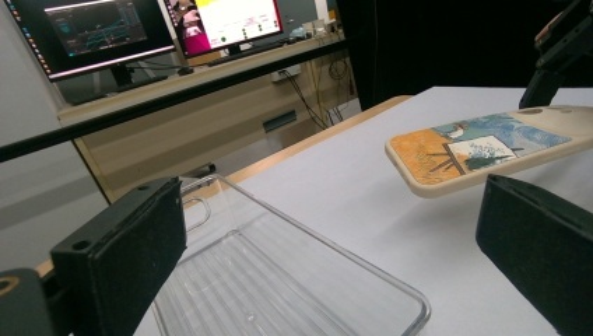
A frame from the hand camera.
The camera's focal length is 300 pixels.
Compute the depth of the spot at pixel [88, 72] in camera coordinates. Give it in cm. roughly 146.9 centimeters
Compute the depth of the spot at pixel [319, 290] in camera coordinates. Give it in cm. roughly 24.5 centimeters
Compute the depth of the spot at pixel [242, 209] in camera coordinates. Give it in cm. roughly 29.9 centimeters
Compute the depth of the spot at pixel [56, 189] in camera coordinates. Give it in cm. roughly 116.8 centimeters
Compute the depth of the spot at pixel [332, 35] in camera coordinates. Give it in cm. roughly 171.5 centimeters
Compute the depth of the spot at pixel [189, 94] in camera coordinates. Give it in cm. roughly 108.7 centimeters
